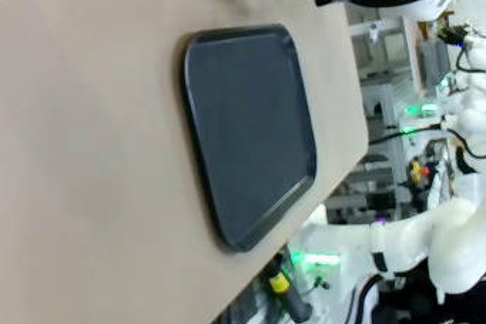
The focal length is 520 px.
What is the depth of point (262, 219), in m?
0.679
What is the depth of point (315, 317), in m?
1.179
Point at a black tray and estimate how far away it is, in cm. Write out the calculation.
Location: (245, 99)
Edges: (230, 29), (272, 226)
Apparent size = sqrt((272 - 230)**2 + (226 - 29)**2) = 201 px
True size ~ 26.2 cm
Distance = focal length * true size / apparent size = 520 * 26.2 / 201 = 67.8 cm
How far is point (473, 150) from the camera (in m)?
2.470
